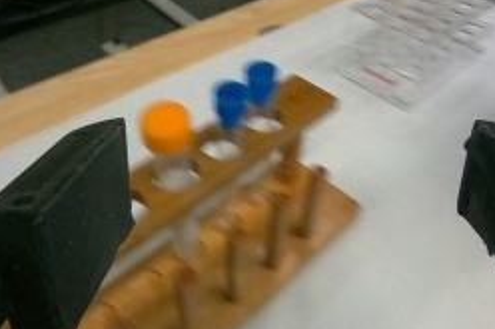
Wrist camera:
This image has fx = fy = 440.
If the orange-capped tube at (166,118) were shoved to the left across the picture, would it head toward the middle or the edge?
the edge

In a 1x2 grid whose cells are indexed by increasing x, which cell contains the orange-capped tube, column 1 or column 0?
column 0

